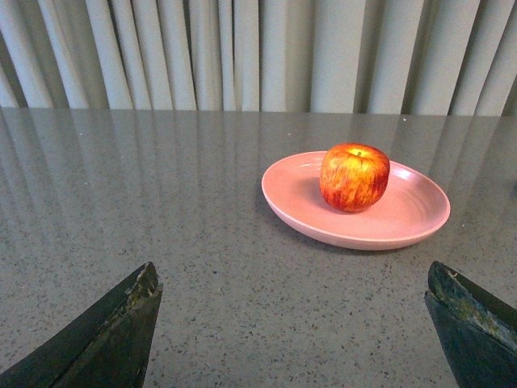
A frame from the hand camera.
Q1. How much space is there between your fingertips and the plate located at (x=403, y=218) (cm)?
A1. around 27.6 cm

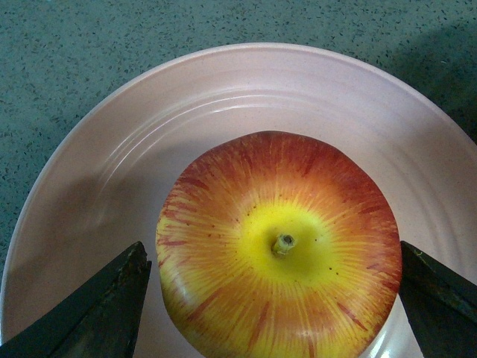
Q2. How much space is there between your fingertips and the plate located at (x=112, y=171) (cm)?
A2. around 8.2 cm

